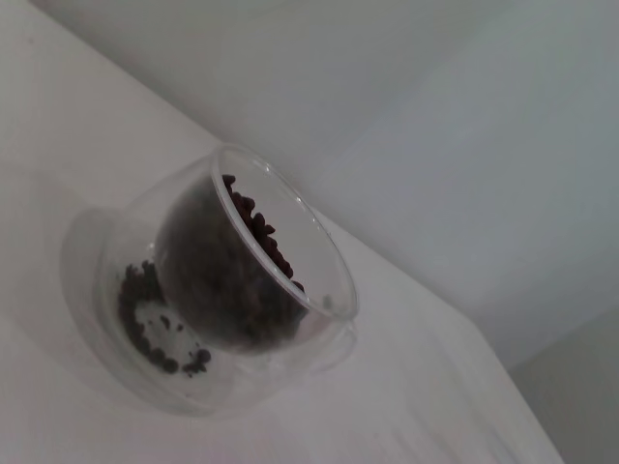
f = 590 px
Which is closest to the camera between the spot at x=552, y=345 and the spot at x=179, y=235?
the spot at x=179, y=235
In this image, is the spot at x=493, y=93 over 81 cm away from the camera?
no
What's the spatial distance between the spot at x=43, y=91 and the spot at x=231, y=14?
17.4 cm
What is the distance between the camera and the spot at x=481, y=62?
55.2 cm
